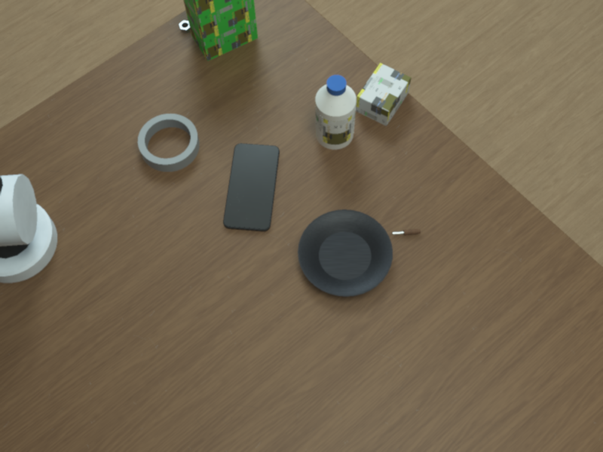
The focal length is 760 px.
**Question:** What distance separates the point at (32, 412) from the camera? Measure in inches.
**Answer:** 42.9 inches

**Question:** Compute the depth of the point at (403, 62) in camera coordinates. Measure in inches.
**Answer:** 95.3 inches

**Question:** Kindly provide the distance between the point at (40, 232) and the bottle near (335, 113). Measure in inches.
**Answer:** 19.3 inches

